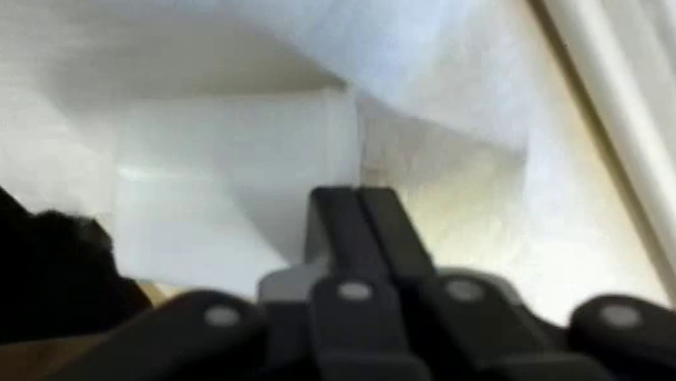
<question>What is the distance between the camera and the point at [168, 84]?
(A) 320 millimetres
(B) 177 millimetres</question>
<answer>B</answer>
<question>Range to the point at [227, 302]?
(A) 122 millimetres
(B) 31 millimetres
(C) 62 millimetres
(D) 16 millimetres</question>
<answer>A</answer>
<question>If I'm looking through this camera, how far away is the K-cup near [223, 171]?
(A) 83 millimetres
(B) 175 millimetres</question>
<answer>B</answer>
